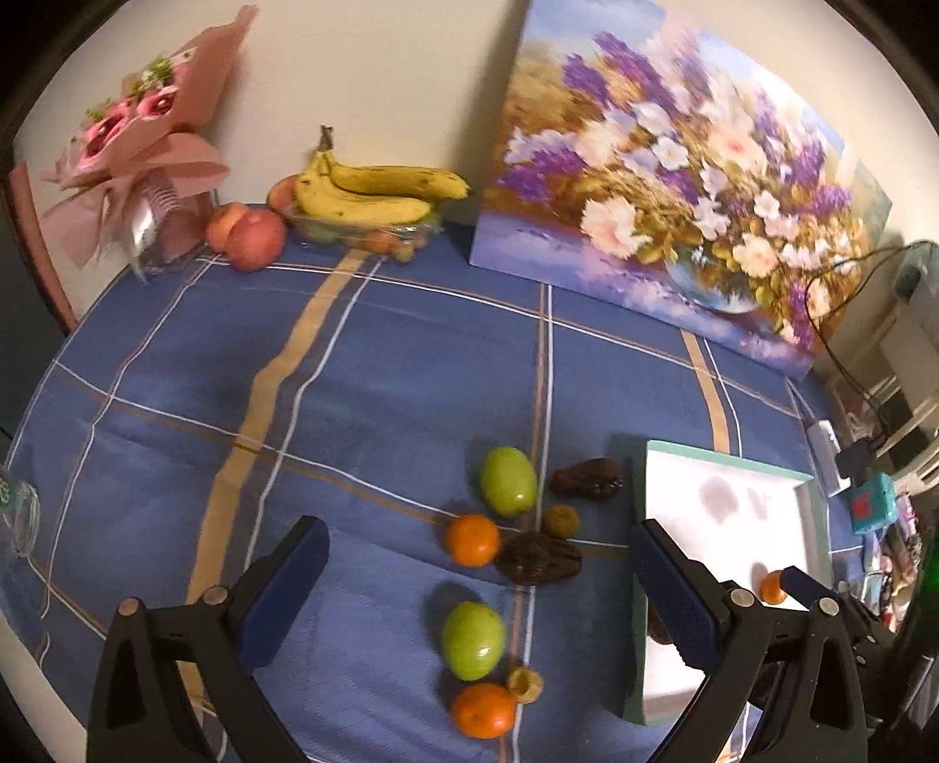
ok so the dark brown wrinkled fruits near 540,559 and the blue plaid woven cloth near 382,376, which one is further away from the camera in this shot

blue plaid woven cloth

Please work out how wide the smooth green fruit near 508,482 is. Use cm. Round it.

4

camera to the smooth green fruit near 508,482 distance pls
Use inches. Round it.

9

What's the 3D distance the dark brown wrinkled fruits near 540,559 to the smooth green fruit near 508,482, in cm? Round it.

6

